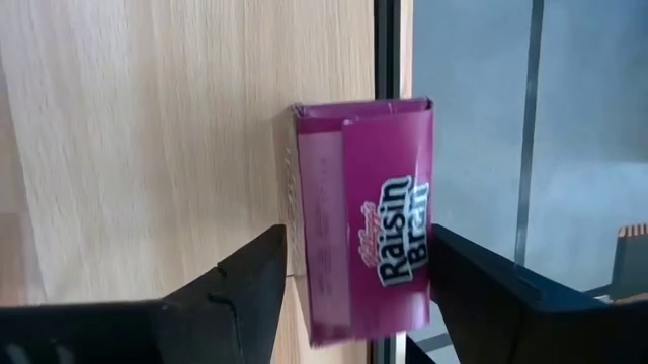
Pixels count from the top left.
Measured at the fingertips, my distance to the Raisin Bran box at (367, 218) is 2.8 cm.
